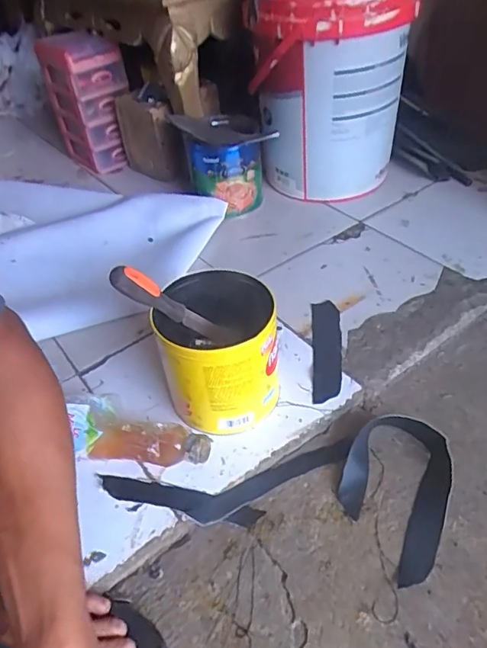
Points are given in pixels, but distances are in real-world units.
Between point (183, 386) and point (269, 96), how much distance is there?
0.607 metres

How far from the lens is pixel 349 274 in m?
0.856

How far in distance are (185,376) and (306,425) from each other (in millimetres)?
178

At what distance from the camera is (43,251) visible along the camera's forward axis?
0.943 meters

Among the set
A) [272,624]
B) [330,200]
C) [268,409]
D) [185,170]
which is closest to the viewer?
[272,624]

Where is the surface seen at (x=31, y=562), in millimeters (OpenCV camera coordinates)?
(-127, 143, 304)

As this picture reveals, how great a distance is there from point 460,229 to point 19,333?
0.814 meters

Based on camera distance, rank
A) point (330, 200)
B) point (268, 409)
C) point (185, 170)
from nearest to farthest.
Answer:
point (268, 409) → point (330, 200) → point (185, 170)

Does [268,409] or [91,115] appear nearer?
[268,409]

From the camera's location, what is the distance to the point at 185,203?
38.90 inches

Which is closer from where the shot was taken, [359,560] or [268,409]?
[359,560]

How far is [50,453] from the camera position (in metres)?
0.346

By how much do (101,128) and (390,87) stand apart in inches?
24.98

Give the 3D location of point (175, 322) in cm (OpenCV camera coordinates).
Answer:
(-8.6, -0.2, 63.9)

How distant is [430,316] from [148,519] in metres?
0.501

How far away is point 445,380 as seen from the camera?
708mm

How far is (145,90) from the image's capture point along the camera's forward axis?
3.702 ft

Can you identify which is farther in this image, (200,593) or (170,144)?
(170,144)

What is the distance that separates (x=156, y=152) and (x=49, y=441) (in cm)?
91.1

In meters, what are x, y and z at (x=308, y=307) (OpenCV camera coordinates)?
(0.106, -0.027, 0.823)

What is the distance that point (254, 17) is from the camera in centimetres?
85.5

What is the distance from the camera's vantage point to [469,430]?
0.651m

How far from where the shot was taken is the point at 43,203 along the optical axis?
107.0 cm
